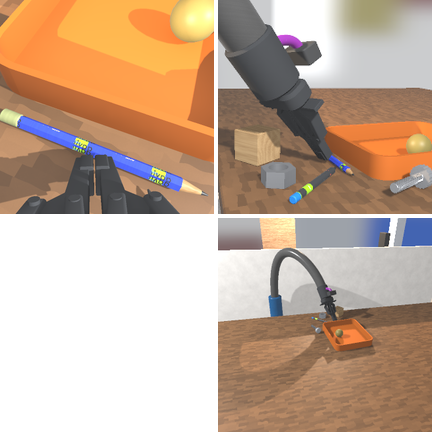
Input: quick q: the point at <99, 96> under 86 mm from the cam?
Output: Nope
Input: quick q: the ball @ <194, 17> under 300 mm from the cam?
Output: Yep
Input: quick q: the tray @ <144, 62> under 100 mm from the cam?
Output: Nope
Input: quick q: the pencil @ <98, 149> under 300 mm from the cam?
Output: Yep
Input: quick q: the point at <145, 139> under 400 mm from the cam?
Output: Yep
